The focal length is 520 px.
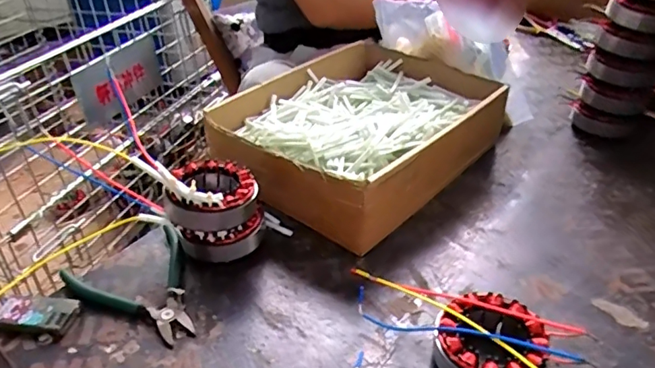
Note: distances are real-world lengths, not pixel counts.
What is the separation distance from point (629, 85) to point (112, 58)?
931 millimetres

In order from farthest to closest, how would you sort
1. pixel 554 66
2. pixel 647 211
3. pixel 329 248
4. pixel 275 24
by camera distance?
pixel 275 24 > pixel 554 66 > pixel 647 211 > pixel 329 248

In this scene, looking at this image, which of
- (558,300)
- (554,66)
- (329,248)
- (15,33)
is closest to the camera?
(558,300)

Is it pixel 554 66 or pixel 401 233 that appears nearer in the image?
pixel 401 233

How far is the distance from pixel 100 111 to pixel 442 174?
700 millimetres

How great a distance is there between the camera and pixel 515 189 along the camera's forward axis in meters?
0.635

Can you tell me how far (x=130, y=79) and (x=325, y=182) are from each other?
73.5cm

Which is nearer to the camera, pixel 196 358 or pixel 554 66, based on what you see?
pixel 196 358

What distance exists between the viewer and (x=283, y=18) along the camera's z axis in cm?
102.2

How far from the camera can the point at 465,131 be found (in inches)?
23.47

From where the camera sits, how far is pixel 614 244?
0.548 m

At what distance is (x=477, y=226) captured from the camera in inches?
22.53

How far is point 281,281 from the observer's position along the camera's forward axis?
50.4cm

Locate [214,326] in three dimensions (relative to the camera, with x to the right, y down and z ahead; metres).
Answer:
(-0.099, 0.126, 0.462)

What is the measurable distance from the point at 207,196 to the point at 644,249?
445 millimetres

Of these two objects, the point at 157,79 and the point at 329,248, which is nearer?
the point at 329,248

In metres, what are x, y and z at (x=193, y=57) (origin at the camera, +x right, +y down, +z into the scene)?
(-0.340, -0.321, 1.332)

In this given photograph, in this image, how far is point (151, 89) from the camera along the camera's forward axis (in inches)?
50.79

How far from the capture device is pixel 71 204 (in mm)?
1090

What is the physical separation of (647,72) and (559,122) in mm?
125

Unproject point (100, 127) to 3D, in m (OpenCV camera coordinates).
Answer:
(-0.454, -0.113, 1.051)

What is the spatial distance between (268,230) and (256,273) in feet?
0.180

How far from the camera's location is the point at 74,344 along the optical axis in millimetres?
448
